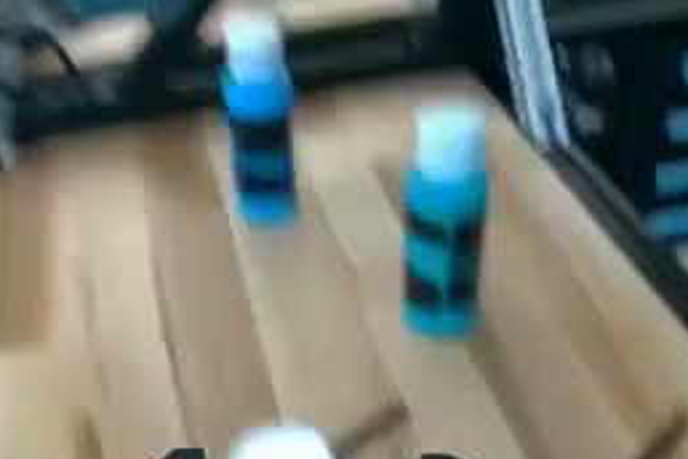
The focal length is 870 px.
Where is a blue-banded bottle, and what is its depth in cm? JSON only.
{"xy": [446, 201], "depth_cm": 34.5}
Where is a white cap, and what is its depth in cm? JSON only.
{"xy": [452, 121], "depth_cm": 33.4}
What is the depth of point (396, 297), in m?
0.415
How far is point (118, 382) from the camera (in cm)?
39.1
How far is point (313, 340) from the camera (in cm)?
39.9
